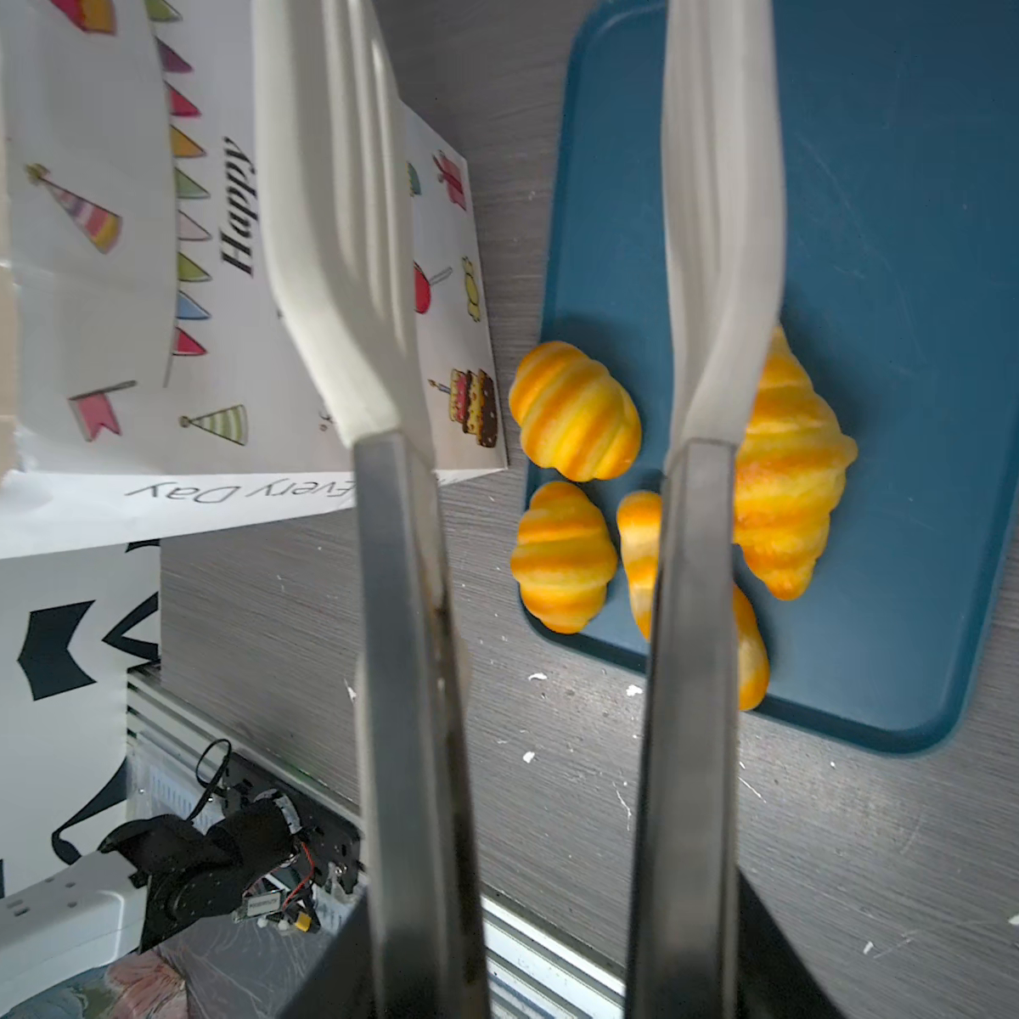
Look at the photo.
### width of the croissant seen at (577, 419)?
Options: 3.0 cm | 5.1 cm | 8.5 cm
8.5 cm

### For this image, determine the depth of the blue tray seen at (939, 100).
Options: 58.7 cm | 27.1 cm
27.1 cm

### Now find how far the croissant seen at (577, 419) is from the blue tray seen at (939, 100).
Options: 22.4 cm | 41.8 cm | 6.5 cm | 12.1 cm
22.4 cm

